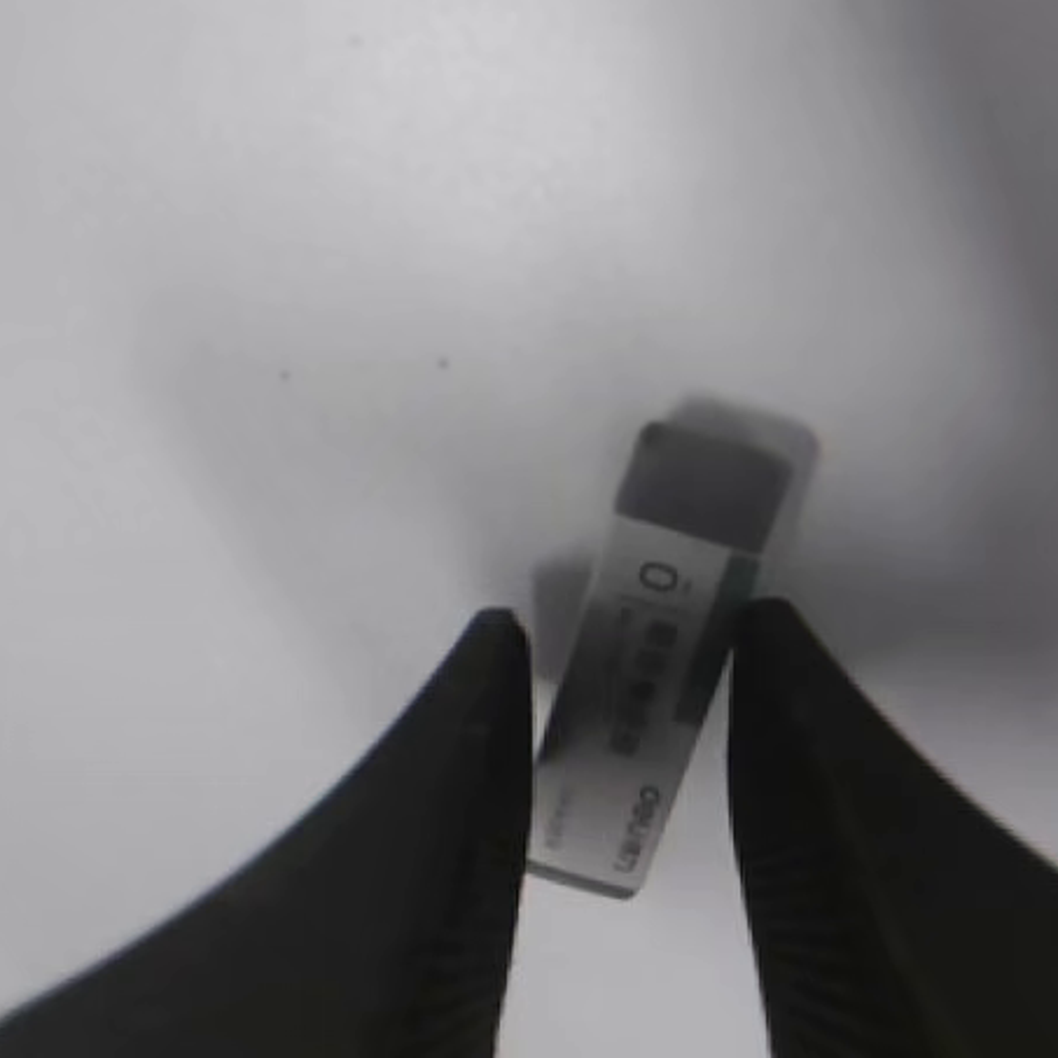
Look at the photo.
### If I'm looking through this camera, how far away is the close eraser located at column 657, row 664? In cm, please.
about 11.5 centimeters

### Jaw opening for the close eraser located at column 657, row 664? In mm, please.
about 15 millimeters

